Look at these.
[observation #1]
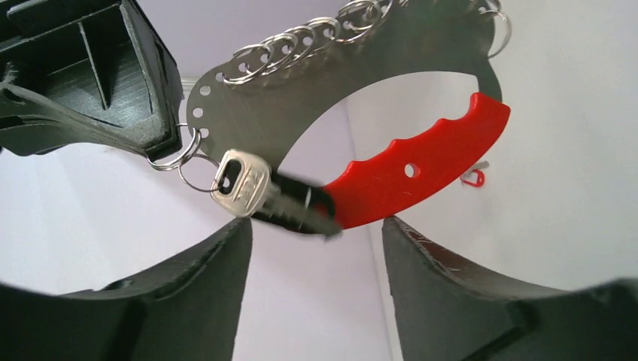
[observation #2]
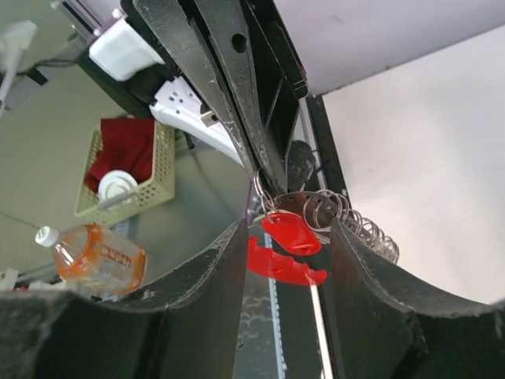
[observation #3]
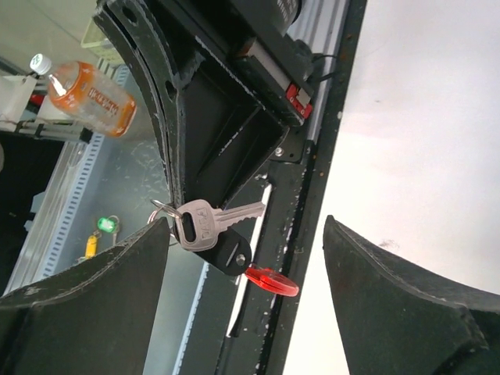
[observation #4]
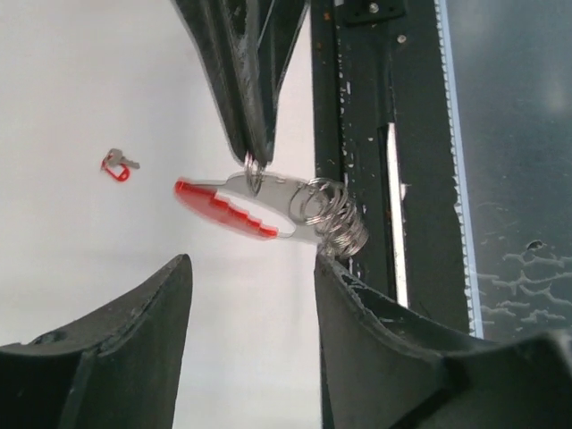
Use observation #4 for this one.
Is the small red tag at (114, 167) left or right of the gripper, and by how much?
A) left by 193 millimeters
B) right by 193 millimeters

A

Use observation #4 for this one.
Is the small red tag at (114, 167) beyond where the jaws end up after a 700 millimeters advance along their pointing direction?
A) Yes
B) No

B

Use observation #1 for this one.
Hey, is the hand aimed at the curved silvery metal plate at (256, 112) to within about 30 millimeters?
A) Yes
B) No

B

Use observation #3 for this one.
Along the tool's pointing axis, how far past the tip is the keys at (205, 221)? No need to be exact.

14 millimeters.

